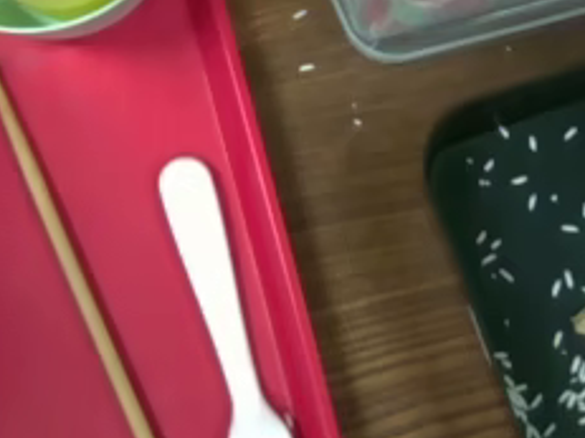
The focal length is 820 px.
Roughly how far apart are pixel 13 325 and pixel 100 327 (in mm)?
37

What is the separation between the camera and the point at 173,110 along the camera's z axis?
1.133 feet

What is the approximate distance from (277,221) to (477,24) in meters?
0.12

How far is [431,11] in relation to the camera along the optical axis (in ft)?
1.05

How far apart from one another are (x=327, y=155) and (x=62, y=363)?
0.14 metres

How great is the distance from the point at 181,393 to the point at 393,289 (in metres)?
0.10

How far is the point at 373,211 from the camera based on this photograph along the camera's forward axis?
0.35 m

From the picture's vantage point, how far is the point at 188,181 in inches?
13.30

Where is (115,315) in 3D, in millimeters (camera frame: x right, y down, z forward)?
(-73, 39, 339)

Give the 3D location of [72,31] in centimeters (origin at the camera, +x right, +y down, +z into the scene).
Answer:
(-8.6, -7.4, 31.5)

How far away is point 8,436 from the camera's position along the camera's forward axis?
335 millimetres

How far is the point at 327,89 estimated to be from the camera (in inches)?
13.76

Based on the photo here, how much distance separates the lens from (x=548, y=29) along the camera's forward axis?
1.156ft

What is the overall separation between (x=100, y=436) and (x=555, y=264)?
0.649 feet

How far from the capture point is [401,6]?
0.30 meters

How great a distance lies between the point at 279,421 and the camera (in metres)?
0.33

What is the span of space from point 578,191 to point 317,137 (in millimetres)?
110

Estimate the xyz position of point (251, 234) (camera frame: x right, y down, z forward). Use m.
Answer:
(-0.017, 0.006, 0.340)
